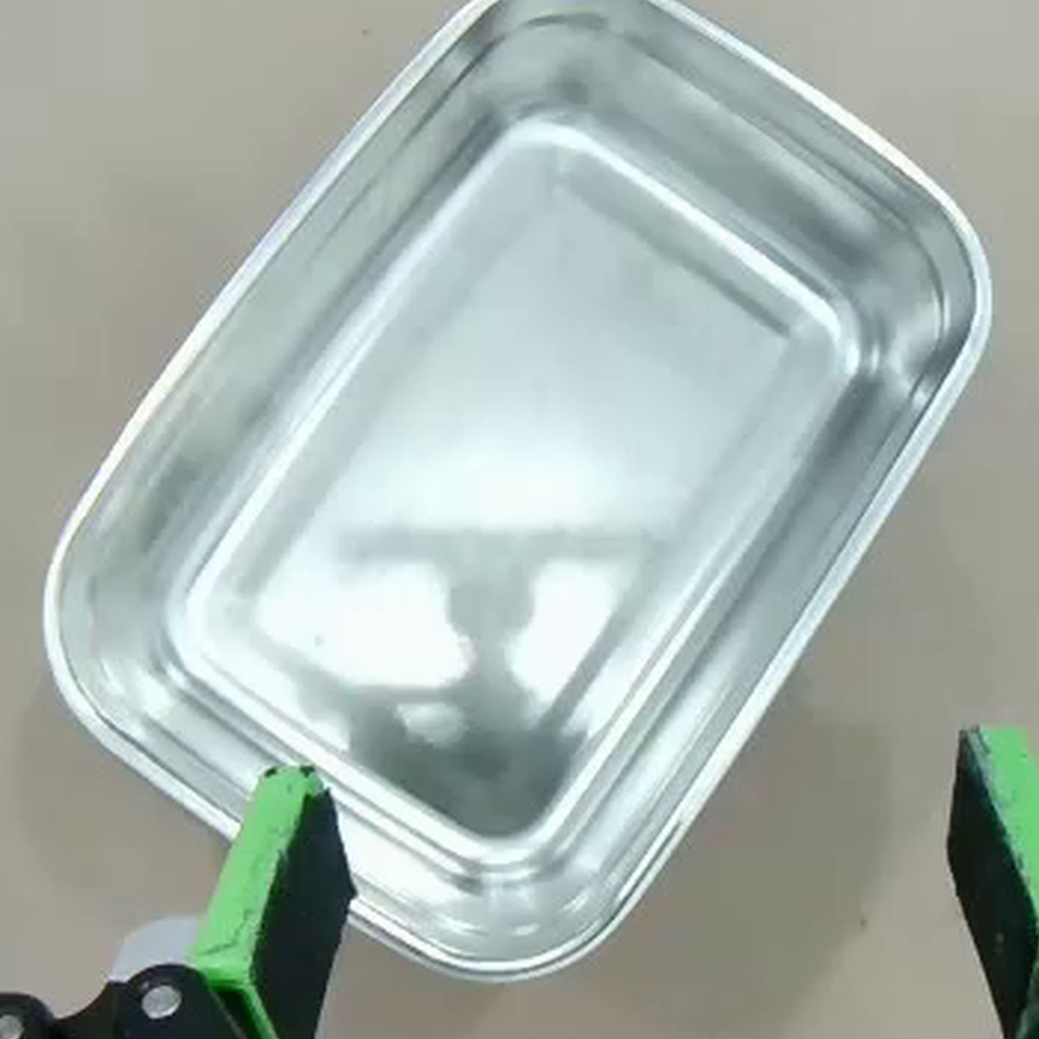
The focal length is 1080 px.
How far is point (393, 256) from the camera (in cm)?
24.7
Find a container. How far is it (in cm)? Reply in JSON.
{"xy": [482, 515], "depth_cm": 24.8}
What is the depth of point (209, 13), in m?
0.247
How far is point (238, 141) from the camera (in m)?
0.246
